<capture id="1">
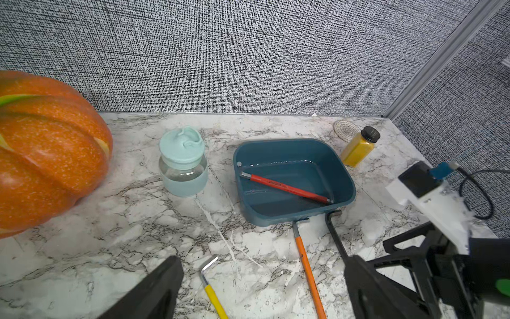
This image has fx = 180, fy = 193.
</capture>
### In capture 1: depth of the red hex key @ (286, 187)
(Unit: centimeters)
~38.0 centimeters.

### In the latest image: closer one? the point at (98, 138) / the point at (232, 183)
The point at (98, 138).

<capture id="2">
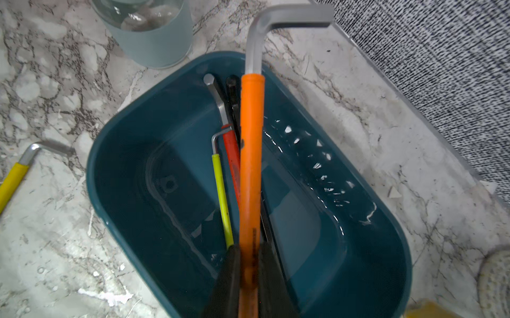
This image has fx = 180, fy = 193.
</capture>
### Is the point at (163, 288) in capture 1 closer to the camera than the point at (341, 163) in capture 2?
Yes.

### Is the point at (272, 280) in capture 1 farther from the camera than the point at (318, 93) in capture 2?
Yes.

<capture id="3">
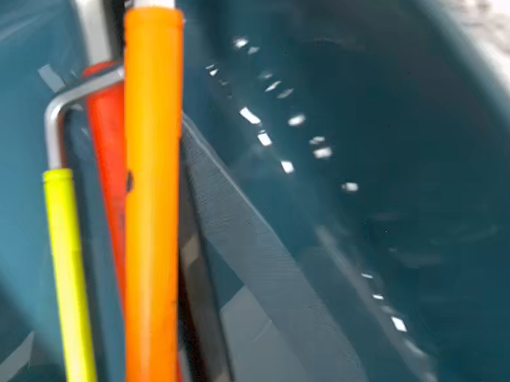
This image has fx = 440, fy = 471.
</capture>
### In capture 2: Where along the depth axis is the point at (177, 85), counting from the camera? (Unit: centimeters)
~15.2 centimeters.

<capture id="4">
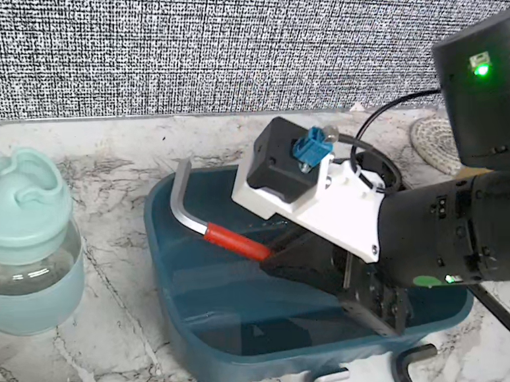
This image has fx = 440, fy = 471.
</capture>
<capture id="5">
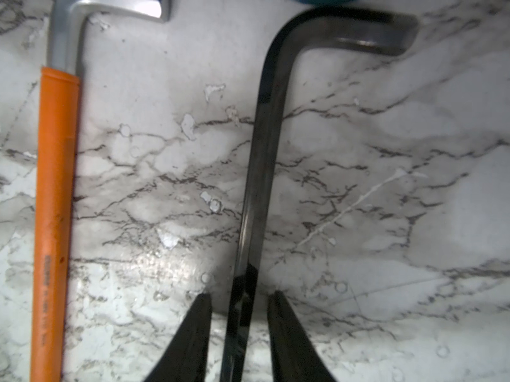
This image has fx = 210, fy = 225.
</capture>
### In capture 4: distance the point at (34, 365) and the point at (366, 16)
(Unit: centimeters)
~49.8 centimeters.

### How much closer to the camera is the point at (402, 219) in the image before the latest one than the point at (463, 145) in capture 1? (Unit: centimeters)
30.5 centimeters.

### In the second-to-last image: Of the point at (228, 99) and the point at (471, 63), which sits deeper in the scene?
The point at (228, 99).

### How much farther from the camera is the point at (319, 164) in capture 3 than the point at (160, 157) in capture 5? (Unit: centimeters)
6.4 centimeters.

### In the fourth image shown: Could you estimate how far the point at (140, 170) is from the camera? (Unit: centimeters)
~42.6 centimeters.

